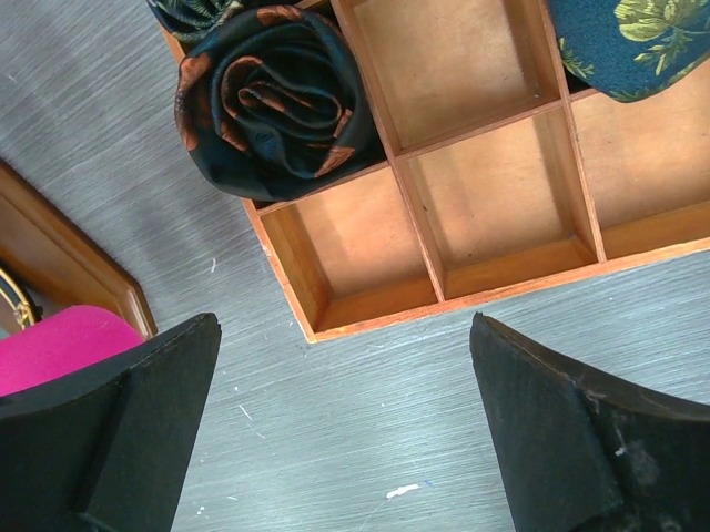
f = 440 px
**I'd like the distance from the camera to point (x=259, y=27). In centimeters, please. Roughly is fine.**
About 19 cm from the camera.

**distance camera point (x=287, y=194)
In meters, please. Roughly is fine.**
Estimated at 0.21 m.

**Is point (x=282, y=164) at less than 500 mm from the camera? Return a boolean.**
true

